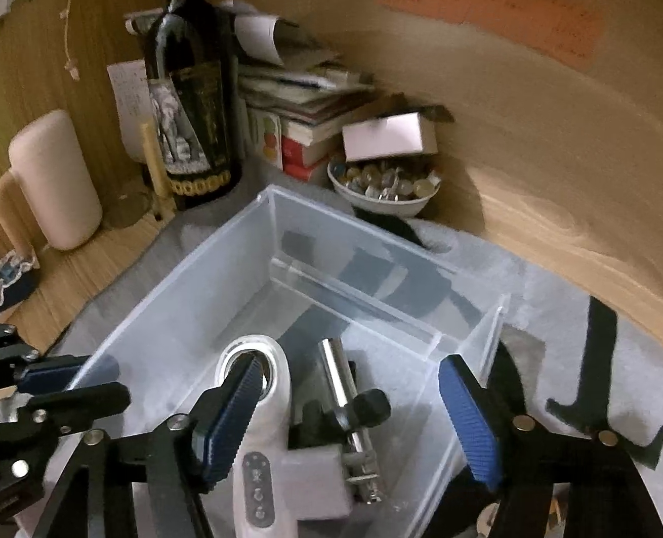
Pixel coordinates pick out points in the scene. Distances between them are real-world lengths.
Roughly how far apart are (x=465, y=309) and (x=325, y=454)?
0.111m

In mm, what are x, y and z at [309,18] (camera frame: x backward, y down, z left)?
(-273, -288, 30)

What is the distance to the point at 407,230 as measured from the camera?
26.7 centimetres

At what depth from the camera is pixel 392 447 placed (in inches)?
6.39

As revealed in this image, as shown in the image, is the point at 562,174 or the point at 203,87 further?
the point at 562,174

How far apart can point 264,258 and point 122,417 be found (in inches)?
6.08

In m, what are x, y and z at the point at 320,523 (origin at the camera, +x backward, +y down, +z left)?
(-0.130, 0.139, 0.008)

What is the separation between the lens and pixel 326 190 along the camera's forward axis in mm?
275

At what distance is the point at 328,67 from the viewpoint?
0.273 metres

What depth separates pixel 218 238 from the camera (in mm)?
170

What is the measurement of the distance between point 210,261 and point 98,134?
295mm

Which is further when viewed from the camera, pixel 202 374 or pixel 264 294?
pixel 264 294

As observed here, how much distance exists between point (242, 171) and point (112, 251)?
166 mm

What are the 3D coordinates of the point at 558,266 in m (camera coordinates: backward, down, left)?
(-0.281, -0.006, -0.252)

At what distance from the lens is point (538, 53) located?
0.177 m

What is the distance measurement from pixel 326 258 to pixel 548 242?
0.246 metres

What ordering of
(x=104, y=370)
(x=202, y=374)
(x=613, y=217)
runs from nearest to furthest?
(x=104, y=370)
(x=202, y=374)
(x=613, y=217)

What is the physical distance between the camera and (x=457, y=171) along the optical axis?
29.9 cm

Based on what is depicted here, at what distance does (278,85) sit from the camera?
0.749 ft

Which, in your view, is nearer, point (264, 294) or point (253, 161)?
point (264, 294)

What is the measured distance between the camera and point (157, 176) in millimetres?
311

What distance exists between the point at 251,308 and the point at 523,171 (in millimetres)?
279

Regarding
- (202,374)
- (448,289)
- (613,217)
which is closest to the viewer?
(448,289)
